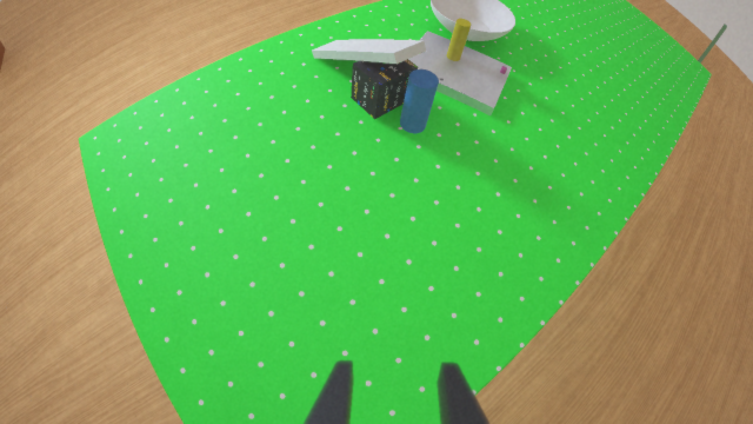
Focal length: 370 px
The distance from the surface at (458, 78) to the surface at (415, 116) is 12.9 centimeters.
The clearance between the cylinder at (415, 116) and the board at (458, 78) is 6.4 centimeters.
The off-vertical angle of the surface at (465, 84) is 90 deg.
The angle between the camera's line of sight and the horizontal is 61 deg.
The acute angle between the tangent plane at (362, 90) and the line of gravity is 0 deg.
